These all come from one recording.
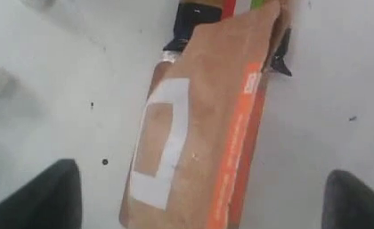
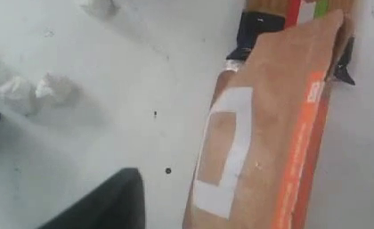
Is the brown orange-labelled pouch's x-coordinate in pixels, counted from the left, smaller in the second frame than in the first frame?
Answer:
no
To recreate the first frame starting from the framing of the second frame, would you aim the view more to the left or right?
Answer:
right
